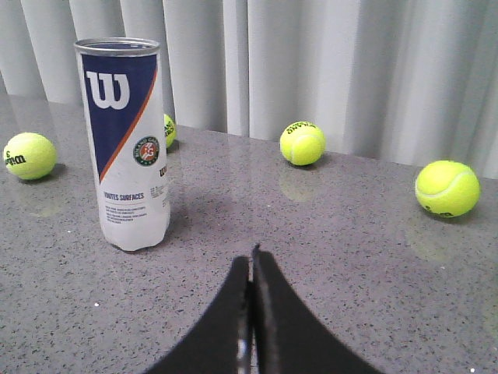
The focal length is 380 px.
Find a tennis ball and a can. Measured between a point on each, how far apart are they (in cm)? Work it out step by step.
Tennis ball: at (303, 139), depth ≈ 56.2 cm
Can: at (118, 68), depth ≈ 30.9 cm
Offset across the image ≈ 18.9 cm
Depth offset = 56.2 − 30.9 = 25.3 cm
Total distance = √(offset across the image² + depth offset²) = √(18.9² + 25.3²) = 31.6 cm
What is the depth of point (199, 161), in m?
0.616
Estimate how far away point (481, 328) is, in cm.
32.4
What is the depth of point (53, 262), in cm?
40.2
